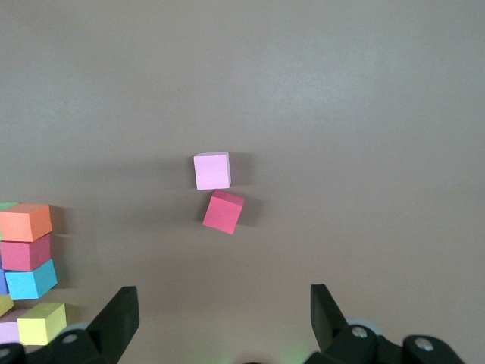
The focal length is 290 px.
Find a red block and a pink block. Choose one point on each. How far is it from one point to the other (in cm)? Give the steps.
Red block: pixel (222, 211), depth ≈ 54.7 cm
Pink block: pixel (211, 170), depth ≈ 52.5 cm
Difference in the image plane ≈ 7.7 cm
Depth difference = 54.7 - 52.5 = 2.2 cm
Distance = sqrt(difference in the image plane^2 + depth difference^2) = sqrt(7.7^2 + 2.2^2) = 8.0 cm
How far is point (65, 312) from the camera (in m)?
0.68
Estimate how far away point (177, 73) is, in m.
0.55
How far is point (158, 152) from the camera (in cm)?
58.6
